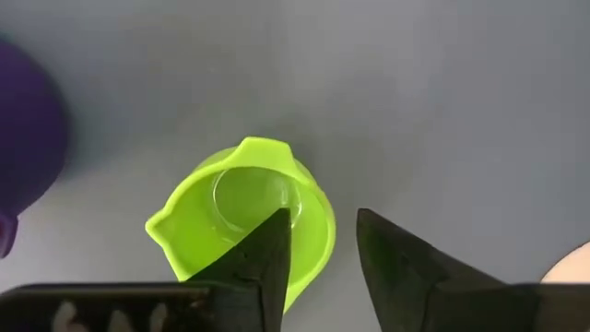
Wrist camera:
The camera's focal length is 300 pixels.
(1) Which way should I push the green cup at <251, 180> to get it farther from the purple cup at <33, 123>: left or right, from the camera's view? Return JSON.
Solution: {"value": "right"}
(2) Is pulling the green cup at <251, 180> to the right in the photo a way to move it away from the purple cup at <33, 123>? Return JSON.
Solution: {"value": "yes"}
